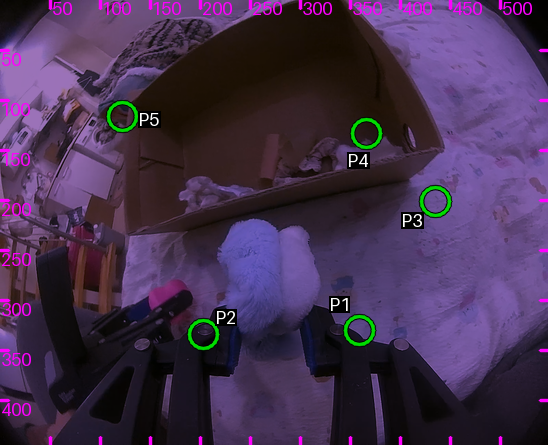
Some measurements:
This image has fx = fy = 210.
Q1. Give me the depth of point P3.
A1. 132 mm

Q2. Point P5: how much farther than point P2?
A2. 329 mm

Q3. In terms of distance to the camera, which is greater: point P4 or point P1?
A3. point P4

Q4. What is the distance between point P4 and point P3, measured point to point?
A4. 98 mm

